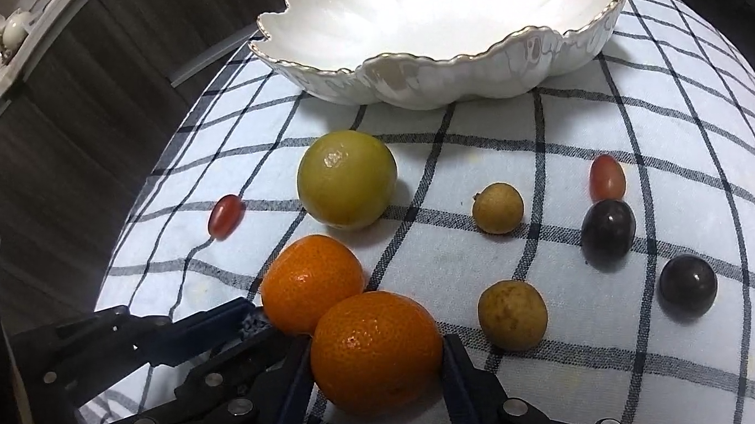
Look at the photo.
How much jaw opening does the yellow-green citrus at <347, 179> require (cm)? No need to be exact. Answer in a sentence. To grasp the yellow-green citrus at <347, 179>, the gripper must open about 5cm.
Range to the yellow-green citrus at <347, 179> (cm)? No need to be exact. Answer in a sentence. The yellow-green citrus at <347, 179> has a depth from the camera of 14cm.
